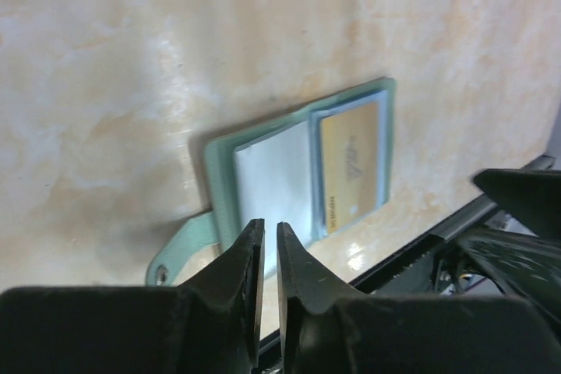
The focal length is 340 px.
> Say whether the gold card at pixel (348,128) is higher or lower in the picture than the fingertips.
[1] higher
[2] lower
1
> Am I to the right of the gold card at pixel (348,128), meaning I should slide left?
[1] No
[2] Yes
1
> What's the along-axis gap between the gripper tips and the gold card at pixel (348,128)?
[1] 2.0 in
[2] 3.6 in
2
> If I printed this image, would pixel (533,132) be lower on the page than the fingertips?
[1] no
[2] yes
1
